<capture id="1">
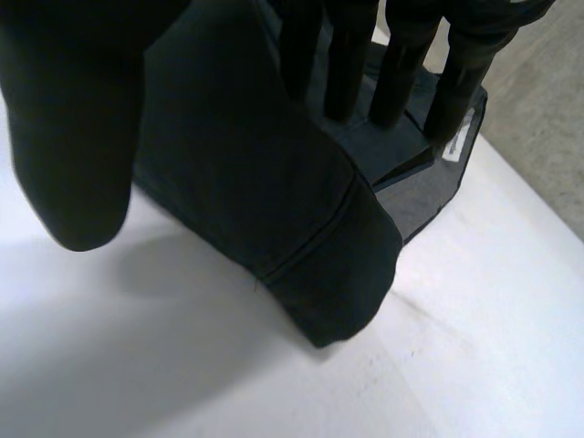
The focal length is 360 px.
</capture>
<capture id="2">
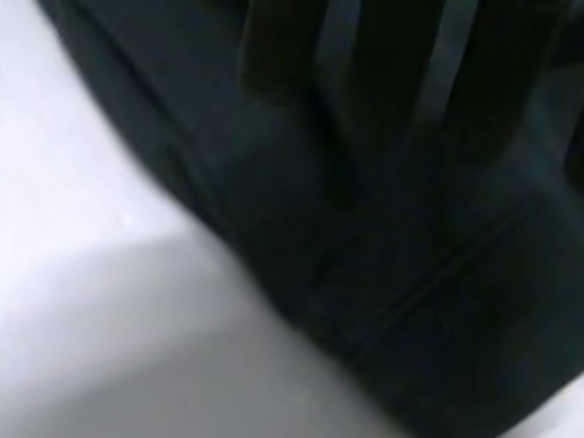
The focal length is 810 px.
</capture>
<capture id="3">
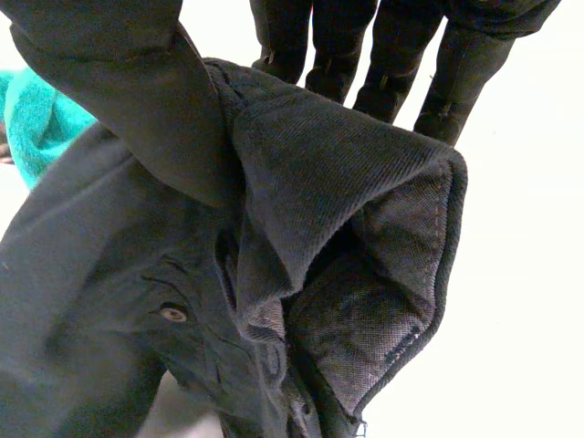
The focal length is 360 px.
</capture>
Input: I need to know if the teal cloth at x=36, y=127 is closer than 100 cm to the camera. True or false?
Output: True.
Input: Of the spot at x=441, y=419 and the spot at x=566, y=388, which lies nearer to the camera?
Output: Of the spot at x=441, y=419 and the spot at x=566, y=388, the camera is closer to the spot at x=441, y=419.
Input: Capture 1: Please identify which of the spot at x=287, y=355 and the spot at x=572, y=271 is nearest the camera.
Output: Of the spot at x=287, y=355 and the spot at x=572, y=271, the shallower in depth is the spot at x=287, y=355.
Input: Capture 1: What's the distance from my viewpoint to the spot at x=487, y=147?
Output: The camera is separated from the spot at x=487, y=147 by 59.7 cm.
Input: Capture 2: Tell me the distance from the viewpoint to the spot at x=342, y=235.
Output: The spot at x=342, y=235 is at a depth of 23.3 cm.
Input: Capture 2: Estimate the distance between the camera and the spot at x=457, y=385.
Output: The photo places the spot at x=457, y=385 at a depth of 22.0 cm.
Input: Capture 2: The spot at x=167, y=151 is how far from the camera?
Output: In camera coordinates, the spot at x=167, y=151 has a depth of 25.2 cm.
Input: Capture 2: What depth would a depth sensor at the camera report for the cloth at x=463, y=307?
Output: The distance from the camera to the cloth at x=463, y=307 comes out to 22.5 cm.
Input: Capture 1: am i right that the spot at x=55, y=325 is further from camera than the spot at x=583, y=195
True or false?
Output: False.
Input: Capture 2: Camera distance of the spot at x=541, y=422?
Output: The spot at x=541, y=422 is at a depth of 25.3 cm.
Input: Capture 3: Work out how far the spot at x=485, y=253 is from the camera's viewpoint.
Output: The z-distance from the camera to the spot at x=485, y=253 is 64.7 cm.
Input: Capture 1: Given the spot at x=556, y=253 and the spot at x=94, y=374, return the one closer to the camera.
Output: Measured from the camera, the closer of the spot at x=556, y=253 and the spot at x=94, y=374 is the spot at x=94, y=374.
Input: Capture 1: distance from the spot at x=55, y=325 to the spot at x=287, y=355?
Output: The estimated distance from the spot at x=287, y=355 to the spot at x=55, y=325 is 8.9 cm.
